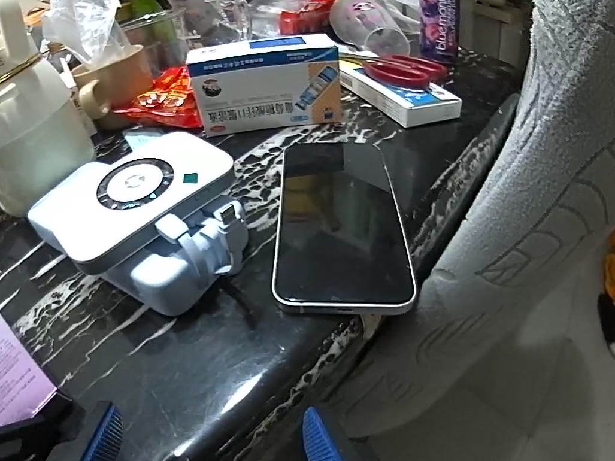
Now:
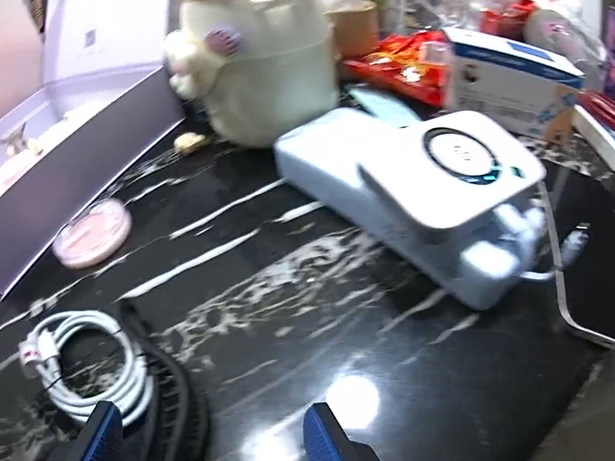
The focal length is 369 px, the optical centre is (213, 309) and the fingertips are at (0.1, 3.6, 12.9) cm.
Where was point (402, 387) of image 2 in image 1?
[98, 397]
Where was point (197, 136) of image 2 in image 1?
out of view
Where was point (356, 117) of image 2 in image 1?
[90, 169]
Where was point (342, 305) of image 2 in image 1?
[63, 338]
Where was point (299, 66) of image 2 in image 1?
[45, 139]
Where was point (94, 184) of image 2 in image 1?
out of view
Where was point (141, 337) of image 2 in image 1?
out of view
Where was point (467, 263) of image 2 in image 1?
[136, 279]
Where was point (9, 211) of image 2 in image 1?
out of view
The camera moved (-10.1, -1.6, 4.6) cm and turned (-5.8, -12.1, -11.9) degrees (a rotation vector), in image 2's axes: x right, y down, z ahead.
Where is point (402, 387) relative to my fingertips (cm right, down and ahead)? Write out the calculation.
Same point in image 1: (98, 397)
Lens distortion: too large to triangulate
Depth: about 13.4 cm
Right of the camera: about 7.7 cm
Down from the camera: about 3.2 cm
From the fingertips = (right, down, depth) - fingertips = (7.7, 3.2, 13.4) - (0.1, 3.6, 12.9) = (7.6, -0.4, 0.5) cm
Between the fingers? no
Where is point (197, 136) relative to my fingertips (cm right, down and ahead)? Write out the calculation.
Same point in image 1: out of view, so can't triangulate
Depth: about 26.4 cm
Right of the camera: about -1.2 cm
Down from the camera: about -13.4 cm
From the fingertips = (right, down, depth) - fingertips = (-1.2, -13.4, 26.4) - (0.1, 3.6, 12.9) = (-1.3, -17.0, 13.5) cm
Between the fingers? no
